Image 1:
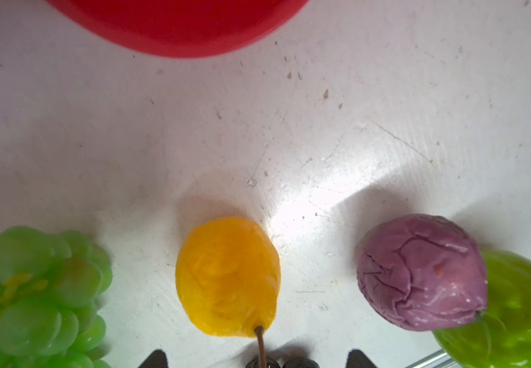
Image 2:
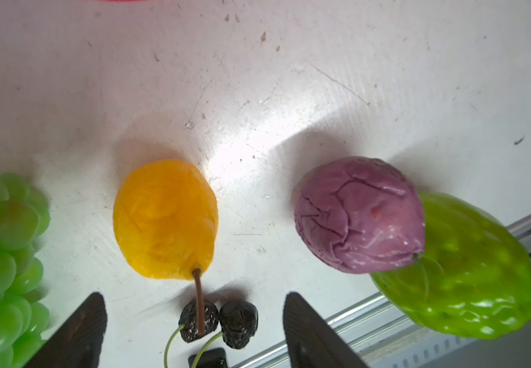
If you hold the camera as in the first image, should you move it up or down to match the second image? down
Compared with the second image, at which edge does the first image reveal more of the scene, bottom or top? top
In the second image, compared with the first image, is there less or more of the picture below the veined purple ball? more
